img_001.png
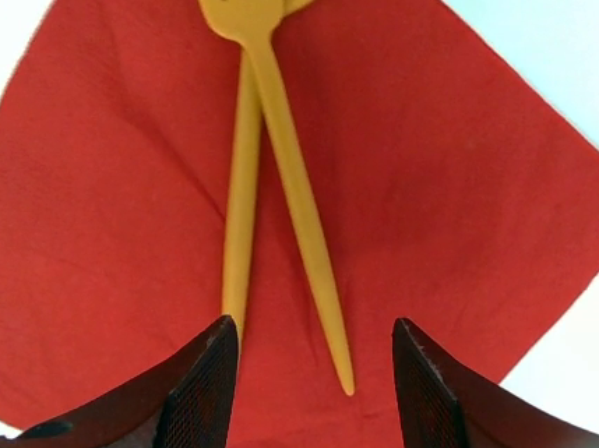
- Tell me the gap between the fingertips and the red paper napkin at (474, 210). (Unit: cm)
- 8.0 cm
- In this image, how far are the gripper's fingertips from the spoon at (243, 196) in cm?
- 5.2 cm
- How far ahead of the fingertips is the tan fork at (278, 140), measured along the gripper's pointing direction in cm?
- 5.3 cm
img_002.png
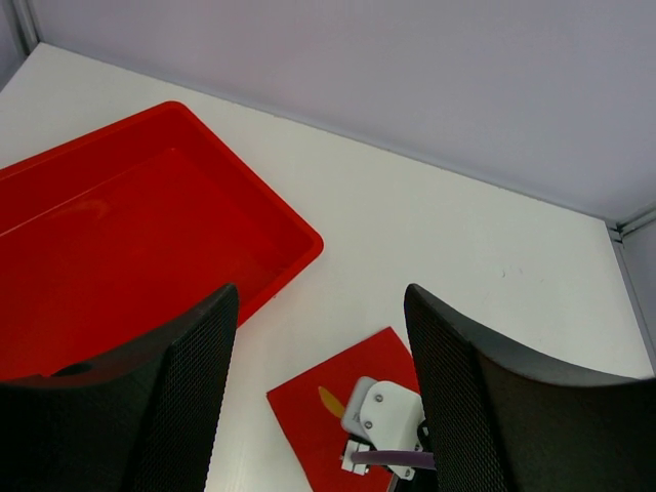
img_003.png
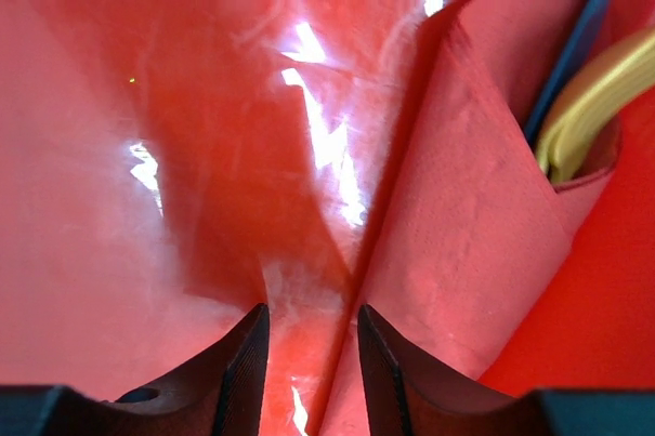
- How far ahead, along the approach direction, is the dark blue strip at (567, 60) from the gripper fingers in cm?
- 3.6 cm
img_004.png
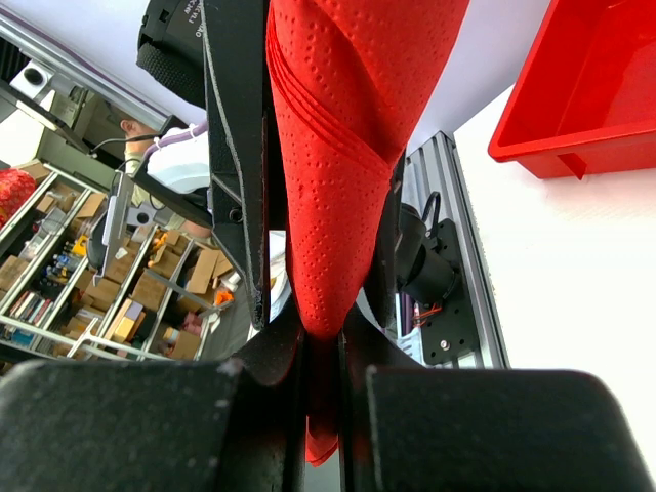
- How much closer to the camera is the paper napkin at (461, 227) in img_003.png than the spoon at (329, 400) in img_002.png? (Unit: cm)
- 35.4 cm
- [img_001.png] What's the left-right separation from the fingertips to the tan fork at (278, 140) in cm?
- 1.1 cm left
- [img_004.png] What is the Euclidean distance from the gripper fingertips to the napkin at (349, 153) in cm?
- 8.5 cm
